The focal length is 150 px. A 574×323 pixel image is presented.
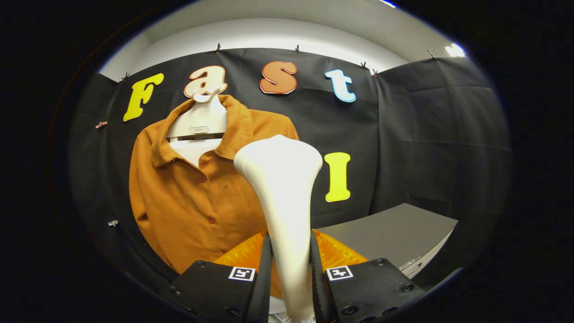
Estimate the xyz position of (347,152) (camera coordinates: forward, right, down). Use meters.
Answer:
(0.837, 0.351, -0.064)

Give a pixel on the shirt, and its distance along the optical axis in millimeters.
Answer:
[191, 196], 244 millimeters

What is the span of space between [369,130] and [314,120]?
0.410m

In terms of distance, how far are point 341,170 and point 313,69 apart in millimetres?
723

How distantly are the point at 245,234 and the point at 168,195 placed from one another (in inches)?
7.18

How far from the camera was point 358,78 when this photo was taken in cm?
84.9

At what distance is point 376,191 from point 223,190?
3.391 ft

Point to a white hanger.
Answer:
[198,120]

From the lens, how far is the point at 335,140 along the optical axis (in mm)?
812

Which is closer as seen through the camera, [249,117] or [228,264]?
[228,264]

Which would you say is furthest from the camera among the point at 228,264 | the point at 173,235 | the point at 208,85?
the point at 208,85

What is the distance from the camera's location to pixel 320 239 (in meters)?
0.112

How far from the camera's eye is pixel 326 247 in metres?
0.097

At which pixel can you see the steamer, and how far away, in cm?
(281, 192), 12.1 cm

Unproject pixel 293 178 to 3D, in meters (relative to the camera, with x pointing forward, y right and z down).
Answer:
(0.126, 0.005, 0.016)

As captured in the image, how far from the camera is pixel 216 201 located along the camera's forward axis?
0.833 ft

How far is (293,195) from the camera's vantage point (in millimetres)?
122

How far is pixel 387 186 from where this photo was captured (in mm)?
883

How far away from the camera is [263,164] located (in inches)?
5.01

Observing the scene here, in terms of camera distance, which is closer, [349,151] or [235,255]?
[235,255]
